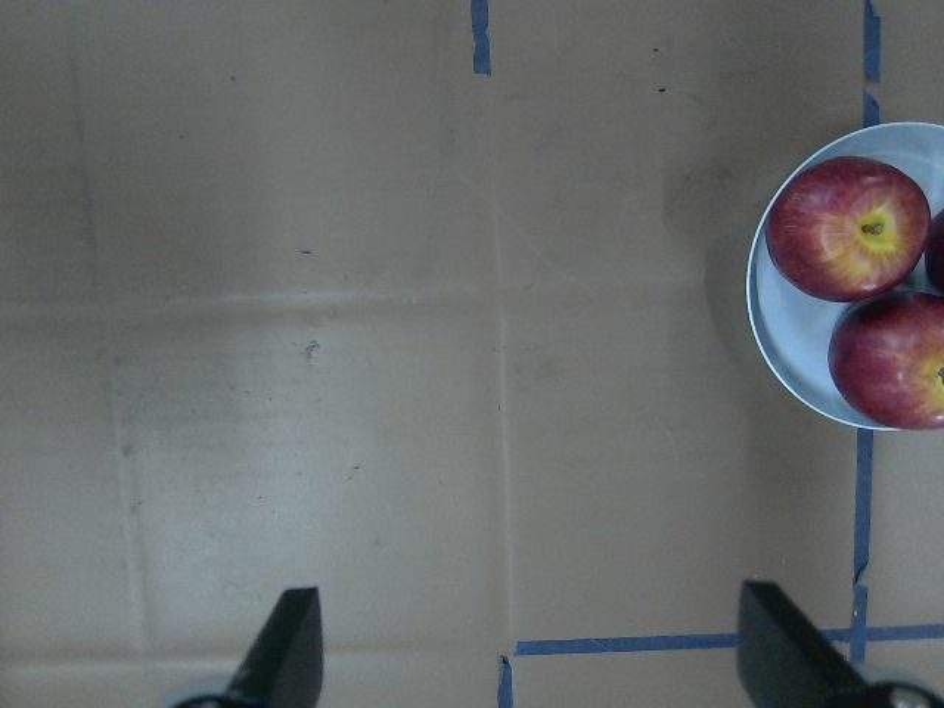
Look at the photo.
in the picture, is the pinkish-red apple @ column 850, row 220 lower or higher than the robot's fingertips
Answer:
The pinkish-red apple @ column 850, row 220 is higher in the picture.
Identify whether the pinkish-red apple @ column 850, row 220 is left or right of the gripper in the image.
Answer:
Going by the photo, right.
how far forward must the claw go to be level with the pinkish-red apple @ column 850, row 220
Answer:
Looks like 20.6 centimeters.
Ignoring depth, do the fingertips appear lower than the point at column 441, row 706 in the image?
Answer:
No.
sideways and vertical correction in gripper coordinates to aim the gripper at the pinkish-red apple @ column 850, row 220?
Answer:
Shift 18.0 centimeters to the right and 10.7 centimeters up.
